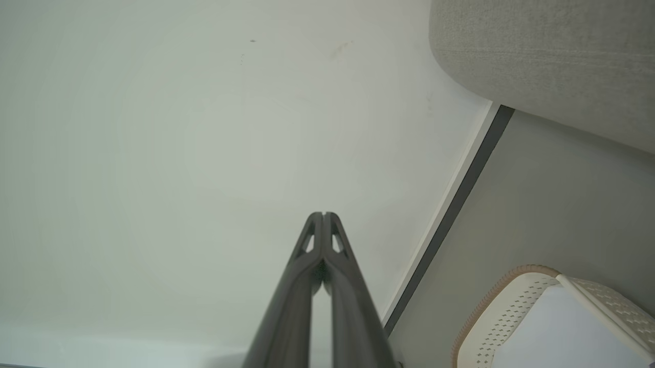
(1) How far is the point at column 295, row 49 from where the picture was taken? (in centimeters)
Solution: 47.1 cm
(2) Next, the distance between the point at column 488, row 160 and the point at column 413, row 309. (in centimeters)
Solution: 54.7 cm
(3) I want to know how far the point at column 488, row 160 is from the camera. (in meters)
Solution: 0.628 m
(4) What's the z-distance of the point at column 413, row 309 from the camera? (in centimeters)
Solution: 86.6 cm
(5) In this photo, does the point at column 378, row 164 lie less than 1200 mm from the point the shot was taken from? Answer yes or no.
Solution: Yes
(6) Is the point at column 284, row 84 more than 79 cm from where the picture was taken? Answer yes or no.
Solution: No
